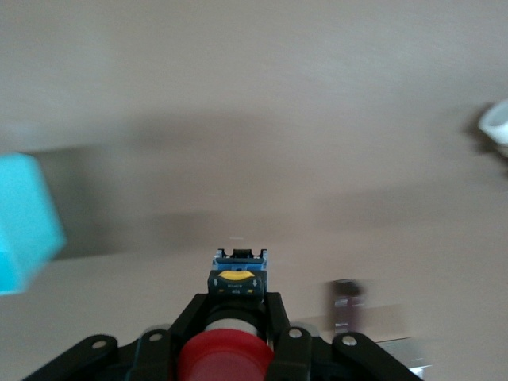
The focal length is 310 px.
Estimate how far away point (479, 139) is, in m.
0.280
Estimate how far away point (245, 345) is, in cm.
11.2
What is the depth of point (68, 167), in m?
0.285
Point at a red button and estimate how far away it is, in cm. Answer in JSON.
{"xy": [224, 357], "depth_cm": 10.9}
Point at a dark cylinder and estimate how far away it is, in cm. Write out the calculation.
Position in the image: (346, 306)
Edge pixels: (334, 307), (363, 305)
Size in pixels = √((363 − 334)² + (307 − 305)²) = 29 px
Actual size ≈ 2.8 cm
Distance = focal length × actual size ÷ size in pixels = 310 × 2.8 ÷ 29 = 29.9 cm
